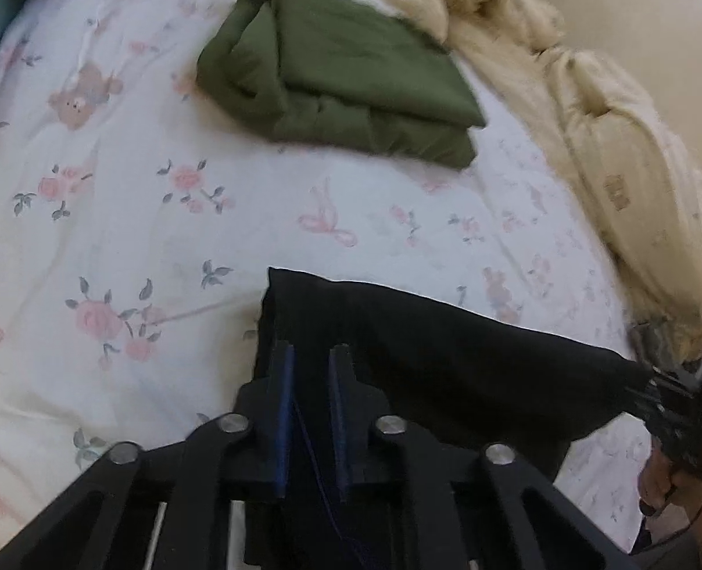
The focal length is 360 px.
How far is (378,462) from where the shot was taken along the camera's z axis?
0.072 meters

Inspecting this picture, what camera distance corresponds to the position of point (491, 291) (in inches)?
13.84

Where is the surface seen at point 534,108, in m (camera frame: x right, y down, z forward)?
(0.442, -0.397, 0.685)

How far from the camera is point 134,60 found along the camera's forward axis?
21.1cm

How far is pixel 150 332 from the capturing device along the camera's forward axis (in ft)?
0.529

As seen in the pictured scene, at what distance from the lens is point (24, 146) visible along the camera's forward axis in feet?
0.460

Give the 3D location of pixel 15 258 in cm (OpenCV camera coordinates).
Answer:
(-17.2, -1.1, 12.4)

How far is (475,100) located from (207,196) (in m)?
0.327

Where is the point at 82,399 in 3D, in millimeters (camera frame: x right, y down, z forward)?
(-121, 55, 124)

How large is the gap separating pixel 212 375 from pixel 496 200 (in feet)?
1.326

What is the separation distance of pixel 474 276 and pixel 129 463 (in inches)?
13.22

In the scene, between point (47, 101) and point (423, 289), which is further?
point (423, 289)

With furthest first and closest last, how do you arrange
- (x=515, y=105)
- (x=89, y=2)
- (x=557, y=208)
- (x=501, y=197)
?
1. (x=515, y=105)
2. (x=557, y=208)
3. (x=501, y=197)
4. (x=89, y=2)

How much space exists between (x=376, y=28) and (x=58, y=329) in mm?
425

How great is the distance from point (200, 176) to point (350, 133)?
15.2 cm

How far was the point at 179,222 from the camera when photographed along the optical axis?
198mm

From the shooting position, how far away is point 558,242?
0.495 m

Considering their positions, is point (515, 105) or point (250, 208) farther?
point (515, 105)

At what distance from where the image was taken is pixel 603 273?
1.878 ft

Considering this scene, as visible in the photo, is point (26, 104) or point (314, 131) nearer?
point (26, 104)

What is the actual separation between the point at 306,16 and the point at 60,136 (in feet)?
0.859

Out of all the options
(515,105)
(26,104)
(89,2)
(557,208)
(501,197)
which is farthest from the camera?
(515,105)

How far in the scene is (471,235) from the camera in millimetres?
376
